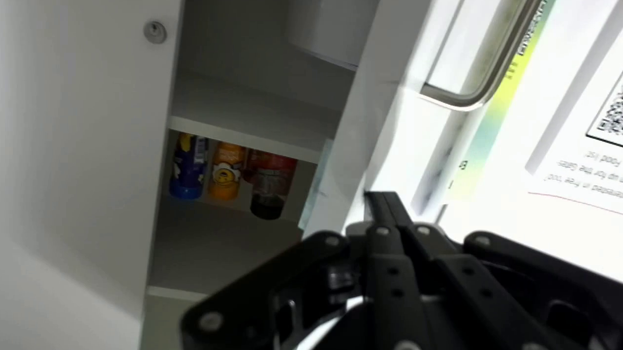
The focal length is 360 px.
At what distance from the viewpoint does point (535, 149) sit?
50.0 centimetres

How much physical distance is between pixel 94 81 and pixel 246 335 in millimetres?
440

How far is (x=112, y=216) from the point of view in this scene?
1.665 ft

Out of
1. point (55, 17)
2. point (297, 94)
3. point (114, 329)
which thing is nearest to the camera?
point (55, 17)

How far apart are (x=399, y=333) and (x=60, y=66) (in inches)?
19.04

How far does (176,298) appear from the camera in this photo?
60.8 centimetres

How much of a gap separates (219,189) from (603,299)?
1.813 feet

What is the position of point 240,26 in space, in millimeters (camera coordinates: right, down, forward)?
(-128, -269, 654)

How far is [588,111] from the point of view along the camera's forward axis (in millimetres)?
483

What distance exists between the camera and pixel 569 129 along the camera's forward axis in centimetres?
49.0

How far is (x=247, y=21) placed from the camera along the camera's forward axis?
0.652 m

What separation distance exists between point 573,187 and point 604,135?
0.267 feet

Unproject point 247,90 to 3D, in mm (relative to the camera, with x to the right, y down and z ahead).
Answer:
(-119, -159, 675)

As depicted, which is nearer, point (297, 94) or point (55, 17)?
point (55, 17)

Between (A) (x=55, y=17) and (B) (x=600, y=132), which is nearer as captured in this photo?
(A) (x=55, y=17)

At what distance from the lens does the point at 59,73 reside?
41.9cm

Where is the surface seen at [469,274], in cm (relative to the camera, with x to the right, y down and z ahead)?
(4.2, 2.6, 9.5)

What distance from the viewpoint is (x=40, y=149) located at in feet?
1.501

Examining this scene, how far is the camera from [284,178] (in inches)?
22.94

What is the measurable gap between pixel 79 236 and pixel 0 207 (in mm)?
102

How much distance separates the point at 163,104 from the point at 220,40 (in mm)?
270

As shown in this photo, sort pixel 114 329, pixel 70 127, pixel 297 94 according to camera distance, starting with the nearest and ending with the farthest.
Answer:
pixel 70 127
pixel 114 329
pixel 297 94
